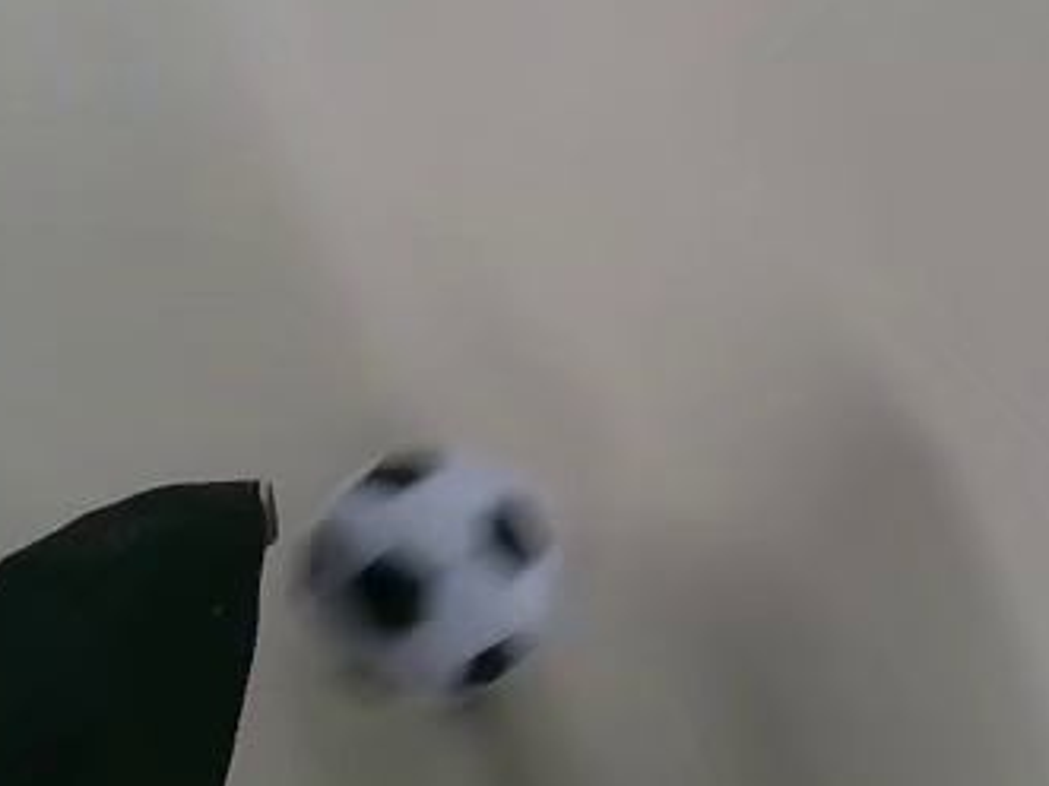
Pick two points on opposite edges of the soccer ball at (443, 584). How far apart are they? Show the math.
Real span ≈ 2.2 cm
Opposite edges: (370, 470), (503, 679)
Apparent span = sqrt((503 - 370)^2 + (679 - 470)^2) = 248 px
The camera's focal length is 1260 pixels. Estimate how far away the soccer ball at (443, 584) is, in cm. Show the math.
Depth = focal length * real span / apparent span = 1260 * 2.2 / 248 = 11.2 cm
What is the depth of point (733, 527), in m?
0.12
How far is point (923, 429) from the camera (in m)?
0.13
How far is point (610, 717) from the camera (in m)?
0.11
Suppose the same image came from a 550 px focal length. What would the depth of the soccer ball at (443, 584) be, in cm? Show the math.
Depth = focal length * real span / apparent span = 550 * 2.2 / 248 = 4.9 cm
